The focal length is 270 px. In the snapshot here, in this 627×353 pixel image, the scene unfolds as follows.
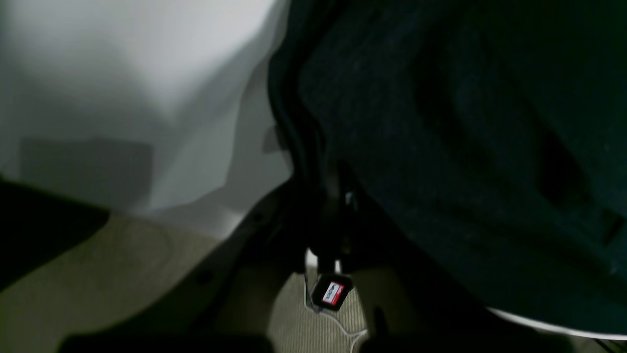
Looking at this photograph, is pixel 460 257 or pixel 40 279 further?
pixel 40 279

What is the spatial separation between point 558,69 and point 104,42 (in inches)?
7.95

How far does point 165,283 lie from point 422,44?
3.262ft

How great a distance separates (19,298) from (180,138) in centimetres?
118.6

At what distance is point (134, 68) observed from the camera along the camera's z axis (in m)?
0.110

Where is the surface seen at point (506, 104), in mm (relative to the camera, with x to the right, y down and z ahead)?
(88, -35, 125)

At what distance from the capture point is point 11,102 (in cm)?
10.9

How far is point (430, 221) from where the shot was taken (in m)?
0.129

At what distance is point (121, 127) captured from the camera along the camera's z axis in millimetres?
115

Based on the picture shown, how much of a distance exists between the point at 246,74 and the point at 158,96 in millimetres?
39

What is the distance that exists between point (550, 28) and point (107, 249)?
106.5 cm

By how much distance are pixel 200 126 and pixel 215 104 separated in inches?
0.47

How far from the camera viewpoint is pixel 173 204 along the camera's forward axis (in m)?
0.124

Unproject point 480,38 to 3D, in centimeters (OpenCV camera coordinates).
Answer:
(7.0, -6.1, 11.5)

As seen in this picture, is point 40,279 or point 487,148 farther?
point 40,279

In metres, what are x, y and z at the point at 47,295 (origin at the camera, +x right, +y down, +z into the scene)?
(-0.855, 0.365, 0.819)

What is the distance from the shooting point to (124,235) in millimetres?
808

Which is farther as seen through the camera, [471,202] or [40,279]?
[40,279]

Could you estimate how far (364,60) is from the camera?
0.110 meters

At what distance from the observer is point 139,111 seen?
0.375 feet

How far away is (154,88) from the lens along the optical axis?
113mm
